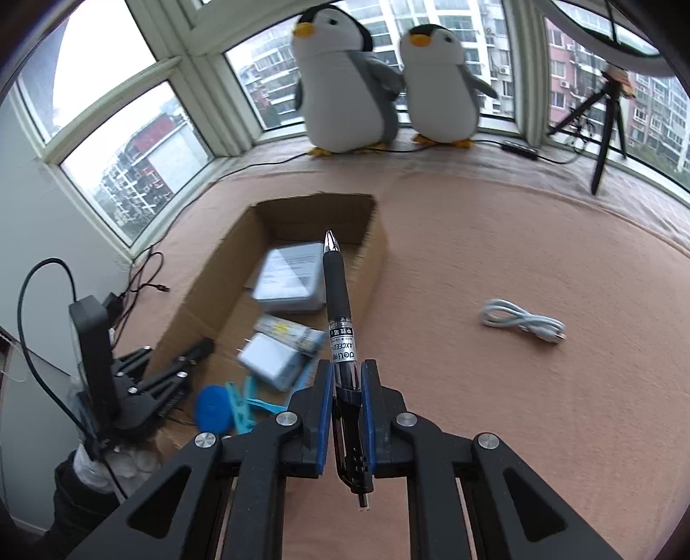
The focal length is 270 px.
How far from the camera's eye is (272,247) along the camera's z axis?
327 millimetres

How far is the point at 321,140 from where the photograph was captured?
0.425 m

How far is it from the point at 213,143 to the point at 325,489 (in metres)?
0.809

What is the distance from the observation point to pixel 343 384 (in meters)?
0.108

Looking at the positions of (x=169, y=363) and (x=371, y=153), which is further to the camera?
(x=371, y=153)

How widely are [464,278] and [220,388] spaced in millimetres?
249

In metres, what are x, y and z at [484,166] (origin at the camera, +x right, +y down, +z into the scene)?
(0.203, -0.194, 0.319)

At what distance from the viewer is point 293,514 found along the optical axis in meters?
0.158

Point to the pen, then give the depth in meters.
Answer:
(339, 302), 0.127 meters

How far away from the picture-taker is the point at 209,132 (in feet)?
1.839

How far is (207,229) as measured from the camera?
0.433 metres

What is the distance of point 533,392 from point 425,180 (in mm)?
293

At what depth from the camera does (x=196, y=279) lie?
0.814 feet

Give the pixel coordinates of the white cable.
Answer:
[522,325]

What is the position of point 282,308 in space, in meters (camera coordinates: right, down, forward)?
(-0.061, 0.009, 0.251)

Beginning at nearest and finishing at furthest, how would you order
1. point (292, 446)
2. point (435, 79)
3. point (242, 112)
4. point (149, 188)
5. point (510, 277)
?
point (292, 446)
point (510, 277)
point (435, 79)
point (149, 188)
point (242, 112)

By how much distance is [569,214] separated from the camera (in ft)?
0.761

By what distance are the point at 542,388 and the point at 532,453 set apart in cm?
5.2

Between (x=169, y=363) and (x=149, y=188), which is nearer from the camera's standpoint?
(x=169, y=363)
